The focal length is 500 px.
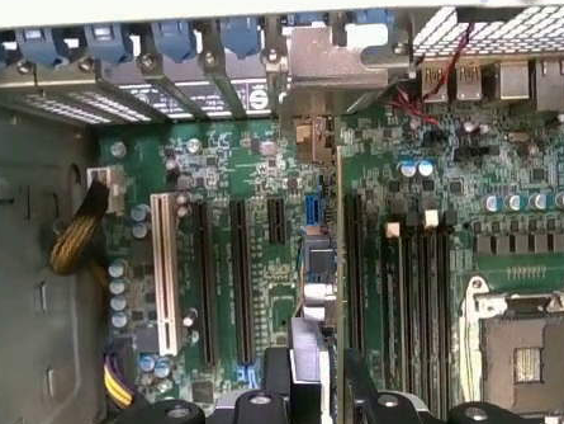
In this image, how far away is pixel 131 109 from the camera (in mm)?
222

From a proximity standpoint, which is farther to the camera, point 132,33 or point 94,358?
point 94,358

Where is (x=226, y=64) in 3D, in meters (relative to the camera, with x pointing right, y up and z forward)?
(-0.018, 0.048, 0.162)

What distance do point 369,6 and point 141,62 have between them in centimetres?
7.8

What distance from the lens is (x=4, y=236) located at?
190 mm

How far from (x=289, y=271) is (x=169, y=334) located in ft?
0.239

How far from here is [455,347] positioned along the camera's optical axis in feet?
0.902

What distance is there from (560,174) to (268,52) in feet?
0.641

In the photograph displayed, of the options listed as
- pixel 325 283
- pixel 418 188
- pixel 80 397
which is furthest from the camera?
pixel 418 188

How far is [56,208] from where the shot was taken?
9.25 inches

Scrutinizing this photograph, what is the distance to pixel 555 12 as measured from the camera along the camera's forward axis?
17.3cm

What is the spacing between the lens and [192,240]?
0.273 meters

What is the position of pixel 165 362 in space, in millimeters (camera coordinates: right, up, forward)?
(-64, -82, 272)

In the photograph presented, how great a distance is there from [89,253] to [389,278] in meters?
0.161

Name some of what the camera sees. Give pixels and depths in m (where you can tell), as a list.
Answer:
- edge-on gpu (337, 230)
- motherboard (251, 257): 0.274 m

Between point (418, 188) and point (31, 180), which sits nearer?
point (31, 180)

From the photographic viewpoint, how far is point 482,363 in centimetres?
27.6

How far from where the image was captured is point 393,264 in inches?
10.74
